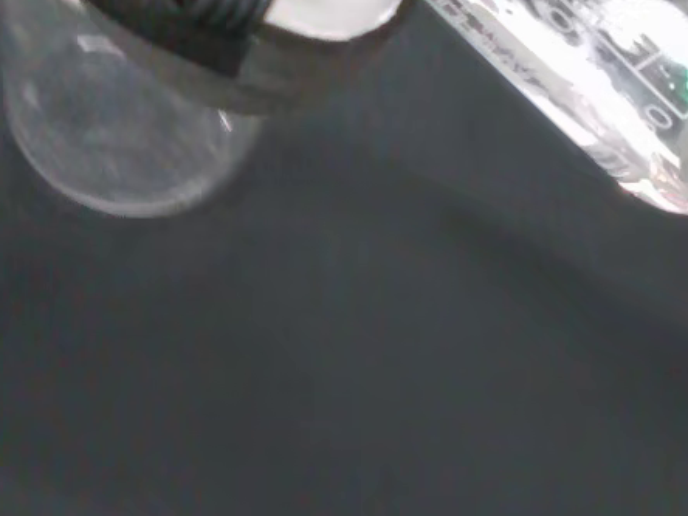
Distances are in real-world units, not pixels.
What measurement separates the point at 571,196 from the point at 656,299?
0.043 meters

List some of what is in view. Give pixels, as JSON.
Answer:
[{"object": "standing beaker", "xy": [121, 127]}, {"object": "held beaker", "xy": [665, 58]}]

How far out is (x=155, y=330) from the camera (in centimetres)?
25.0

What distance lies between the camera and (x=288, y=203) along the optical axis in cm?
27.2

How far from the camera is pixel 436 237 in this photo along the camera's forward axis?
0.282 meters

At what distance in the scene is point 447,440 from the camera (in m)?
0.262

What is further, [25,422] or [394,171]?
[394,171]

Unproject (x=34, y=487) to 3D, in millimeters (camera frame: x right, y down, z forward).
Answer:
(-72, 54, 230)

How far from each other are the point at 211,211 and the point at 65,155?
0.134 feet

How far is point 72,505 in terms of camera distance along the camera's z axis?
0.231 metres

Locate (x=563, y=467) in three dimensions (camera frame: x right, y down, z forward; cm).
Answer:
(6.3, 6.0, 26.9)

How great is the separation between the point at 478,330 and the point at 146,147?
0.350 feet

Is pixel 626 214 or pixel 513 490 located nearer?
pixel 513 490

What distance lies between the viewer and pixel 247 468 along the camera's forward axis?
245mm

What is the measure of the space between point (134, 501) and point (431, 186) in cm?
12.3

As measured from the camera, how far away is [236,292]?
0.259 meters

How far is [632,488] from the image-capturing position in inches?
10.76
